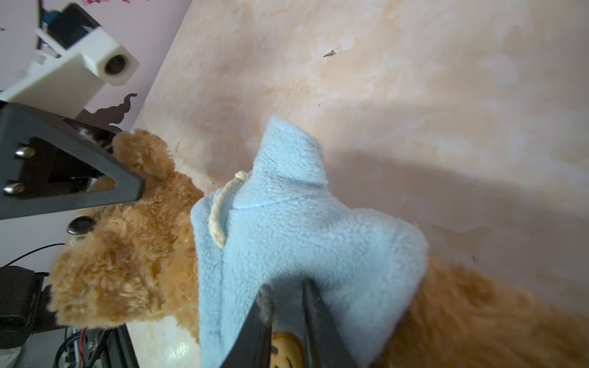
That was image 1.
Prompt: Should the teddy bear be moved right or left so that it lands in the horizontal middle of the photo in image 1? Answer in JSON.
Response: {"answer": "right"}

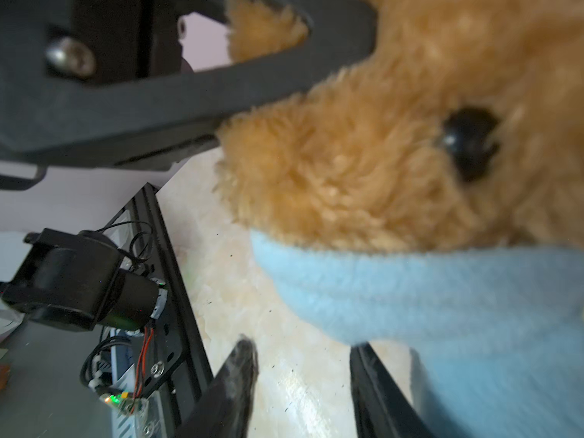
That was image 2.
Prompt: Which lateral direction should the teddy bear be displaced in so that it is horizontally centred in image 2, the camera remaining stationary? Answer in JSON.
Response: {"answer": "left"}

